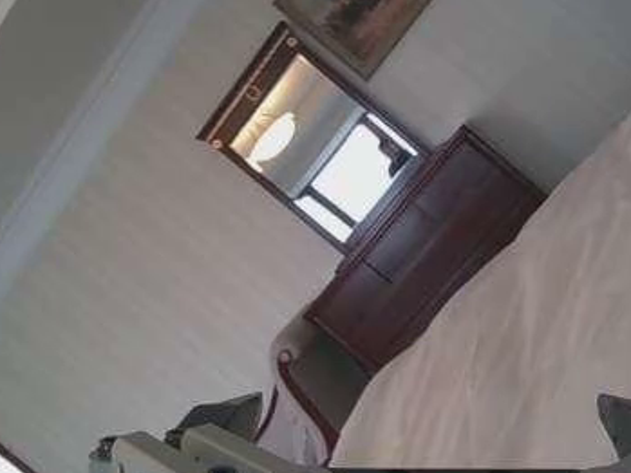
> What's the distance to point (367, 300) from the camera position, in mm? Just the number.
3179
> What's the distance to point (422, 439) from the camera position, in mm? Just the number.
962
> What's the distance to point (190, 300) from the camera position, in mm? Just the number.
3906
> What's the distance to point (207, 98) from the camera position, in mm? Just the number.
3672
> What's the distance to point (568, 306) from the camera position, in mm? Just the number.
841
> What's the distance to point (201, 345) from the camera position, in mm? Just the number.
3940
